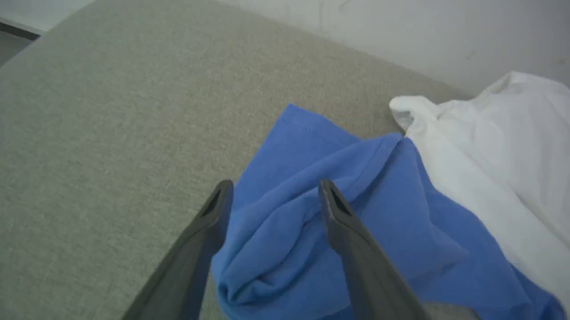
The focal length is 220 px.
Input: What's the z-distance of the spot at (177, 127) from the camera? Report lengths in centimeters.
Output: roughly 17.9 centimetres
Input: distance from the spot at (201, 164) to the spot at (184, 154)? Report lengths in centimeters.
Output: roughly 1.6 centimetres
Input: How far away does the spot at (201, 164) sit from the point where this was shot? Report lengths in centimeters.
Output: roughly 16.6 centimetres
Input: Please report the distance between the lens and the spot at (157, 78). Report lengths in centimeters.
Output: roughly 20.5 centimetres
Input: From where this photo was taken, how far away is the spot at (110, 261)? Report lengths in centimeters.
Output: roughly 13.0 centimetres
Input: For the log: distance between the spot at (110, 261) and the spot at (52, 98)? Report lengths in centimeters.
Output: roughly 15.6 centimetres
